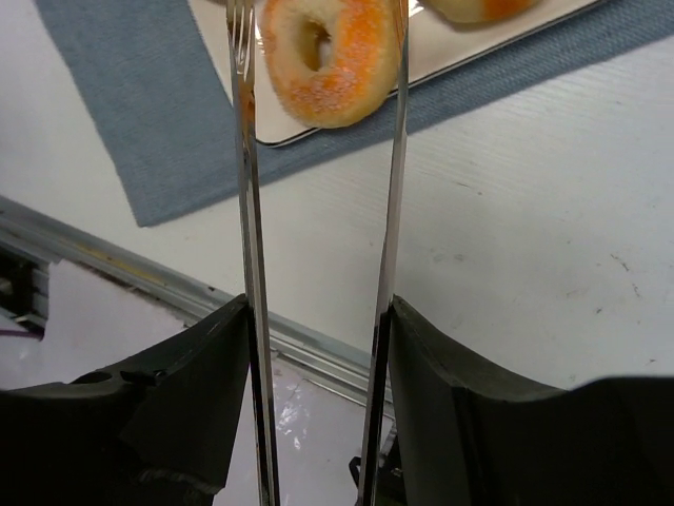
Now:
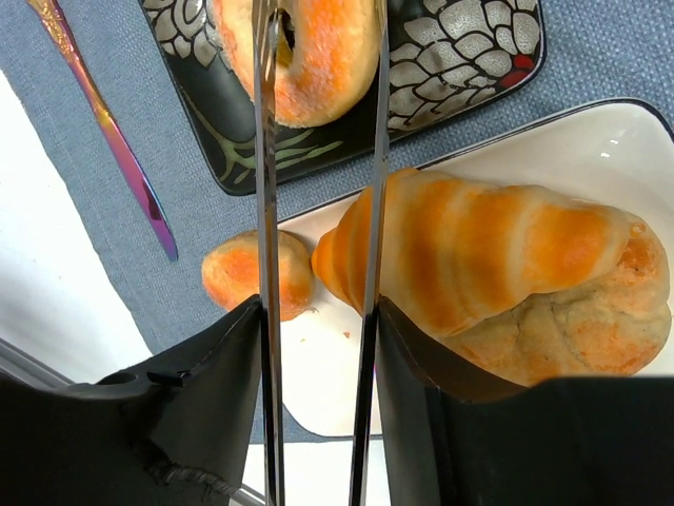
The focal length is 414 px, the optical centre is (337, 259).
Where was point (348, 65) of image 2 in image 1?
moved
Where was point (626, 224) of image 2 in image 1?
out of view
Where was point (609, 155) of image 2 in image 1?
out of view
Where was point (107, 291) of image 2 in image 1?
[43, 50]
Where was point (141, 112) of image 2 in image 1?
out of view
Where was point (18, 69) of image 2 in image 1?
out of view
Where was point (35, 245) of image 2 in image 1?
out of view
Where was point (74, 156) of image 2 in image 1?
out of view
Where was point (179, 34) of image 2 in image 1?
out of view
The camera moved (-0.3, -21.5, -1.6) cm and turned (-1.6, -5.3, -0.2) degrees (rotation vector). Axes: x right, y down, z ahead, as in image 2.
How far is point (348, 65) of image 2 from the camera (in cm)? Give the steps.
In image 1: it moved, so can't triangulate
Depth by eye ≈ 18.9 cm
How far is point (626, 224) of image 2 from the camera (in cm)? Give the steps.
In image 1: out of view, so can't triangulate
Depth by eye ≈ 14.6 cm
